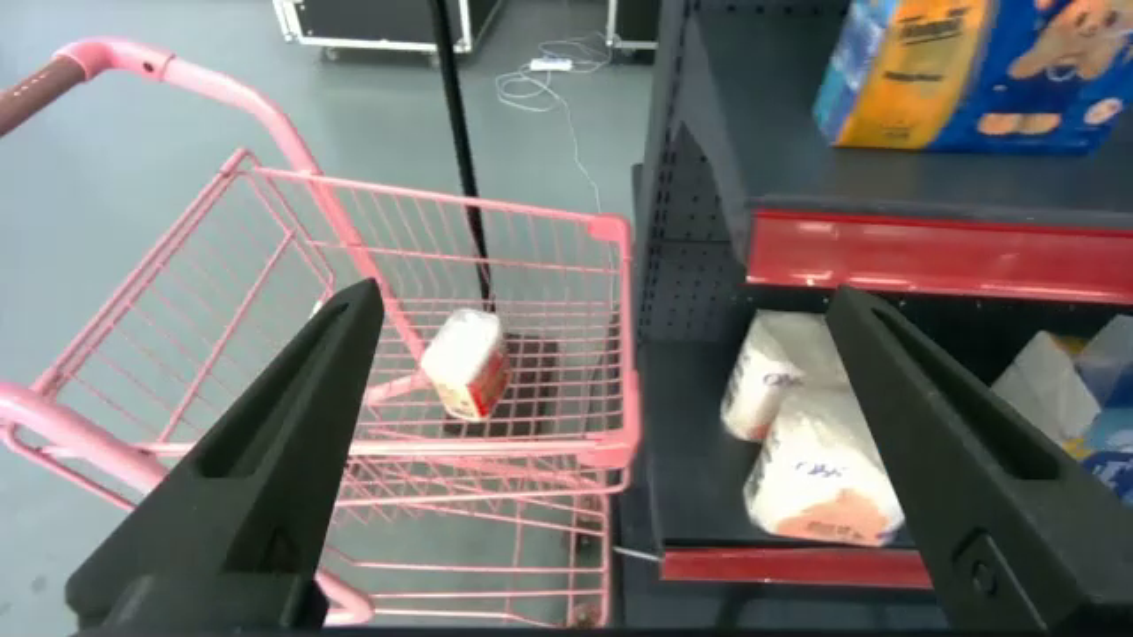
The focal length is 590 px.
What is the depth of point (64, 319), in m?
1.518
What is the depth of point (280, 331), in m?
1.495
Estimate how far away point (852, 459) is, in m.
0.512
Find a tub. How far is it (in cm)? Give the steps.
Pixel: (464, 361)
Endpoints: (432, 338), (505, 385)
Apparent size = sqrt((505 - 432)^2 + (385 - 338)^2) = 87 px
Actual size ≈ 9.2 cm
Distance = focal length * actual size / apparent size = 590 * 9.2 / 87 = 62.4 cm
